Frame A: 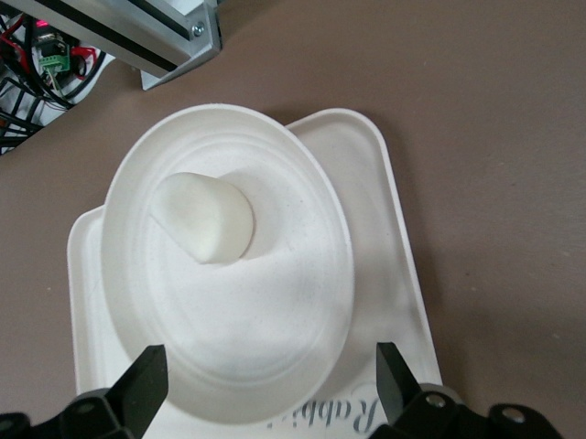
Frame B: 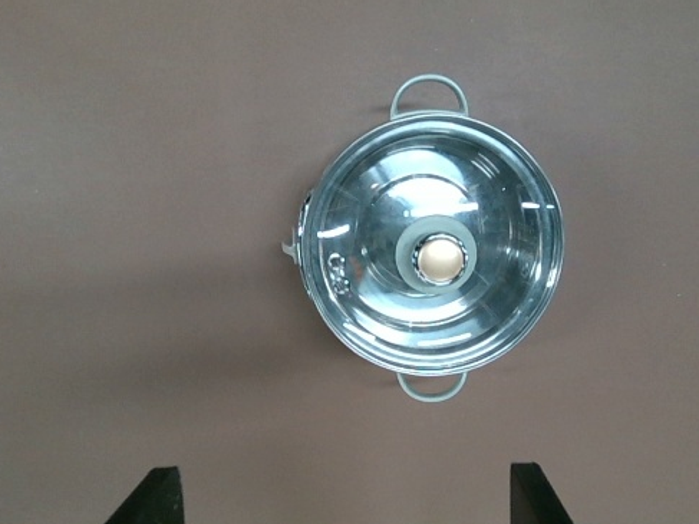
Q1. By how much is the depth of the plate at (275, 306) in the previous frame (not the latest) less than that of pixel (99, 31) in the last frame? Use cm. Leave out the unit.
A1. 37.8

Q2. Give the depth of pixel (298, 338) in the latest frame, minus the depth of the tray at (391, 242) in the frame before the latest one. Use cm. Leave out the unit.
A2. 45.9

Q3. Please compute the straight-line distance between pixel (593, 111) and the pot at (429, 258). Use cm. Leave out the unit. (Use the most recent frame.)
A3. 30.6

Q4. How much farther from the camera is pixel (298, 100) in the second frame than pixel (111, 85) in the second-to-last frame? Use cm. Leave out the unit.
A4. 28.2

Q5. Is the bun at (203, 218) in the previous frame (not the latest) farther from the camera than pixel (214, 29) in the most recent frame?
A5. No

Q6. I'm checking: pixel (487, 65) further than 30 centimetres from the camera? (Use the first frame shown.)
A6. No

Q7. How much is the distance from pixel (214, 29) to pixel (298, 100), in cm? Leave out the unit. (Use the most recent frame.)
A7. 11.5

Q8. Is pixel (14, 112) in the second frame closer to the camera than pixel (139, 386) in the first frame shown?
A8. No

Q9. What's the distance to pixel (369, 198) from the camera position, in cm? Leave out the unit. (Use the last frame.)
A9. 53.5

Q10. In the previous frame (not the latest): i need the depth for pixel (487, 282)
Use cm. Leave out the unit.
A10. 17.3

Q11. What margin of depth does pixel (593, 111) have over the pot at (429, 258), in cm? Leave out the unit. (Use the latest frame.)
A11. 15.8

